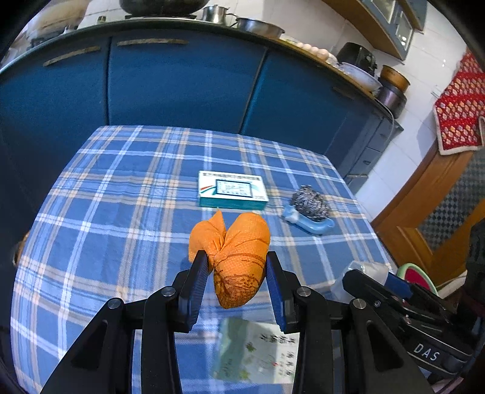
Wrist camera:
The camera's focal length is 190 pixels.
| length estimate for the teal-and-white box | 9.0 cm |
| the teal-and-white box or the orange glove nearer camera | The orange glove |
